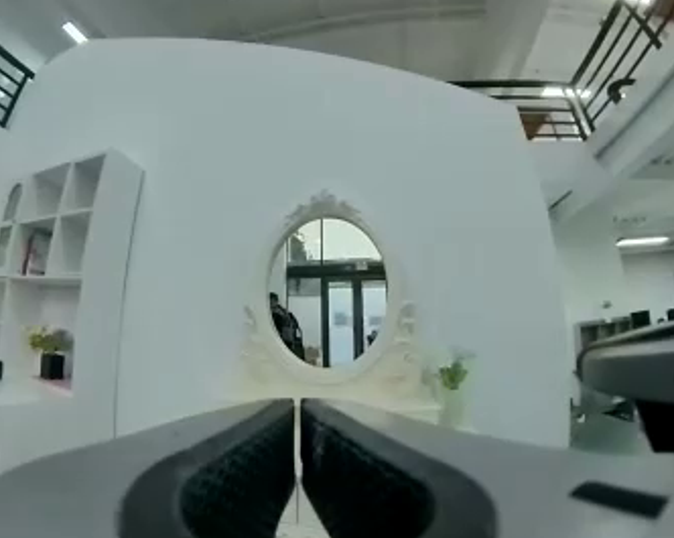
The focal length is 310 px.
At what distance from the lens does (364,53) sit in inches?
189.64

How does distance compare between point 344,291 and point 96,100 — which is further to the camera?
point 96,100

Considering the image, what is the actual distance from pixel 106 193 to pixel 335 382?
1.32 m

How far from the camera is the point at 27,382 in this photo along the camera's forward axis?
924 mm

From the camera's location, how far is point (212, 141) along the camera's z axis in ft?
4.54

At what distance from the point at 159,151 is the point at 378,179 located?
120.4cm

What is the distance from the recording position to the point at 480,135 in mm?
1230

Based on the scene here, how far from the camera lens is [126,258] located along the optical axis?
4.268ft

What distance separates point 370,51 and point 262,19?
6.573 ft

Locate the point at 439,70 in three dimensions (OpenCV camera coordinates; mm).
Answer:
(2095, -3786, 5161)

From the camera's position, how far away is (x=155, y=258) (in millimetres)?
1291

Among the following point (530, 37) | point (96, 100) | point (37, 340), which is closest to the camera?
point (37, 340)

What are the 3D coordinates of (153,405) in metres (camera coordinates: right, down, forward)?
(-0.789, 0.622, 1.147)

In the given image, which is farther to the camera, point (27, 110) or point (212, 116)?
point (27, 110)

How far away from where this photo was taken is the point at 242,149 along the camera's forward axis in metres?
1.34

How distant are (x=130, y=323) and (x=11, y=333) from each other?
31.12 inches

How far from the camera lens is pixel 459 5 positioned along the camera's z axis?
3.95 m
